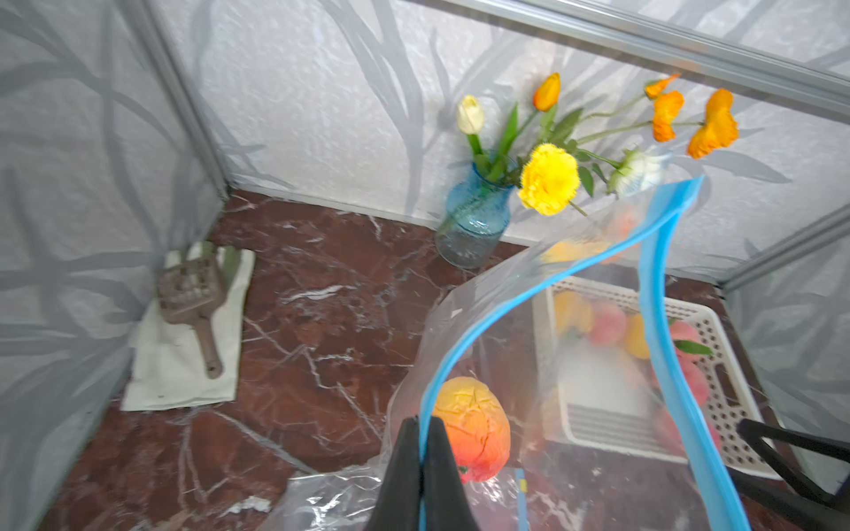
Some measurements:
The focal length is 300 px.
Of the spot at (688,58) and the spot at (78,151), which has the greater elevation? The spot at (688,58)
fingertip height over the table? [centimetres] 38.7 centimetres
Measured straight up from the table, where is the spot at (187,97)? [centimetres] 16.5 centimetres
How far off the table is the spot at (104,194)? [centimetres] 13.4 centimetres
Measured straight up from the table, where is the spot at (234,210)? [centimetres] 0.0 centimetres
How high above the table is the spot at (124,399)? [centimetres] 0.0 centimetres
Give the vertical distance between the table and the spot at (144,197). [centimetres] 8.8 centimetres
